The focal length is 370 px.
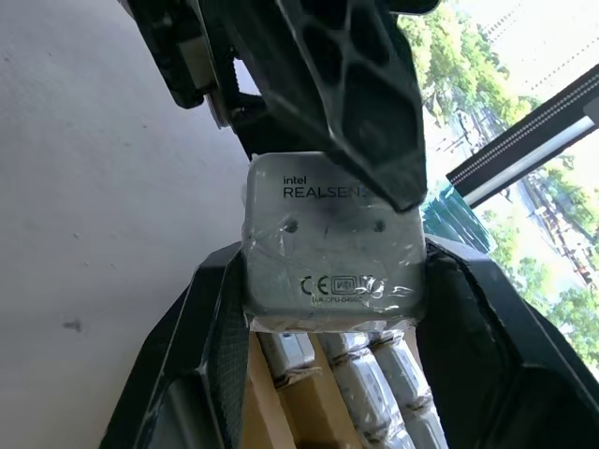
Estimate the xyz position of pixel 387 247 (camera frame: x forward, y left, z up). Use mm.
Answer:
(85, -21, -6)

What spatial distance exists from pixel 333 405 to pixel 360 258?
0.17 m

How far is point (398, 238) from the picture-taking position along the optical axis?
0.282 feet

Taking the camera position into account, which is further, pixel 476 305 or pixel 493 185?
pixel 493 185

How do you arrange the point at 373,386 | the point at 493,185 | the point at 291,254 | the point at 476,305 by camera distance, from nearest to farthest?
the point at 476,305
the point at 291,254
the point at 373,386
the point at 493,185

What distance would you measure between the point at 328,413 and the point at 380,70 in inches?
7.91

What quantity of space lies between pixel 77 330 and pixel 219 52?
147 mm

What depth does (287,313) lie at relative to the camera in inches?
3.22

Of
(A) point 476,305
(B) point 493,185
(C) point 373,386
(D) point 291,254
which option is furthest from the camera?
(B) point 493,185

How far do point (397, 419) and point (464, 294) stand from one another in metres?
0.19

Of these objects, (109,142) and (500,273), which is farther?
(109,142)

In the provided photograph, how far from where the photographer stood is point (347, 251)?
3.37 inches

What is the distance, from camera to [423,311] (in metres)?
0.08

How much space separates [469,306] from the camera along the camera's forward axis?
0.218ft

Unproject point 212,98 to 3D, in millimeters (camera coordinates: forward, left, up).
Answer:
(126, 28, 43)

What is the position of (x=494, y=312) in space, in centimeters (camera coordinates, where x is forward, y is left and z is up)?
(6.2, -3.4, -1.5)

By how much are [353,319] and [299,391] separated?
15.4cm

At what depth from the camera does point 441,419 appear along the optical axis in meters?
0.08

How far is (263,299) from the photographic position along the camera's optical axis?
0.271ft

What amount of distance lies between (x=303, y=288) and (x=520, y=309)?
42 mm

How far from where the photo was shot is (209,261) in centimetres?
8.4

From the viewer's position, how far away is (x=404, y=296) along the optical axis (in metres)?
0.08

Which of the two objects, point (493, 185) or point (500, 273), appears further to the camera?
point (493, 185)
